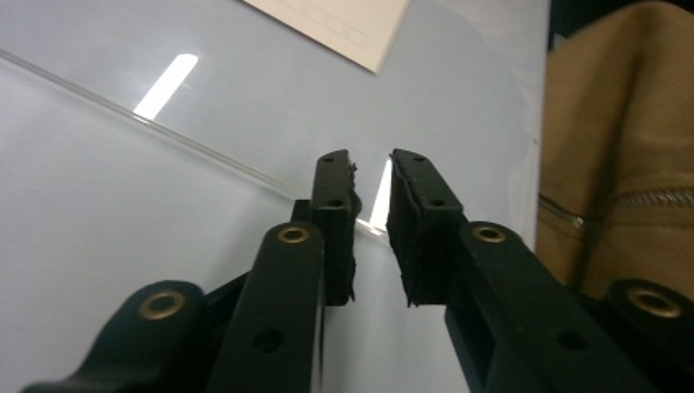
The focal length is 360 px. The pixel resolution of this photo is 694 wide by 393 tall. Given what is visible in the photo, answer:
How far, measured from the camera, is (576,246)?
198 millimetres

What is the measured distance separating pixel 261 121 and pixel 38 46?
0.235ft

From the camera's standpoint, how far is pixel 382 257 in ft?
0.41

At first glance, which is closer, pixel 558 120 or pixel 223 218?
pixel 223 218

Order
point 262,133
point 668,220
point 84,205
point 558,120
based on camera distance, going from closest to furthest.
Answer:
1. point 84,205
2. point 262,133
3. point 668,220
4. point 558,120

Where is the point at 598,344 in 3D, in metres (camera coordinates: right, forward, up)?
(0.036, 0.050, -0.021)

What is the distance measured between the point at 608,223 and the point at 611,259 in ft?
0.07

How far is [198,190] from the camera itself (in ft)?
0.36

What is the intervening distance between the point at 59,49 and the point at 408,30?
0.471 ft

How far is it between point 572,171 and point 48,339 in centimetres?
25.1

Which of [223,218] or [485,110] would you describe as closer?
[223,218]

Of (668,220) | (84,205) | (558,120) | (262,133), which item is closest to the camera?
(84,205)

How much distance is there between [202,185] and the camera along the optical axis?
11.2 cm

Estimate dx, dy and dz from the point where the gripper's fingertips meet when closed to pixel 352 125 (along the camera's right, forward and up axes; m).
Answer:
(-0.003, 0.034, 0.024)

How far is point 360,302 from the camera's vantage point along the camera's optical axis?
0.12m

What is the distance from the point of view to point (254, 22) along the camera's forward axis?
146 millimetres

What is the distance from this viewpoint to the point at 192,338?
0.05 meters

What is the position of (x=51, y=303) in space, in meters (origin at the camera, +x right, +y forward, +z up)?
(-0.073, 0.087, -0.026)

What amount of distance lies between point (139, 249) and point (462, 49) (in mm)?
173

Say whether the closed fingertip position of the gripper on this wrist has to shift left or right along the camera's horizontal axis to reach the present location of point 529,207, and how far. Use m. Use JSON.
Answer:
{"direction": "right", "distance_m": 0.076}

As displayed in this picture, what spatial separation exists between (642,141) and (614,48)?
0.10 metres

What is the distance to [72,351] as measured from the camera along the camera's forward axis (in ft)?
0.28

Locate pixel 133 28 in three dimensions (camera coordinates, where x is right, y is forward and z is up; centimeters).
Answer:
(-7.6, 12.6, 6.0)

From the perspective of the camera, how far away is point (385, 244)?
12.5 centimetres

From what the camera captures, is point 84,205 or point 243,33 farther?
point 243,33

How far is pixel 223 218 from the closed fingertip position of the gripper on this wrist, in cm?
4.5

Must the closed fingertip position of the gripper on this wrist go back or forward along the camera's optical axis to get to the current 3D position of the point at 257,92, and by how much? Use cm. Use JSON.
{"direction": "forward", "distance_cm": 2.5}
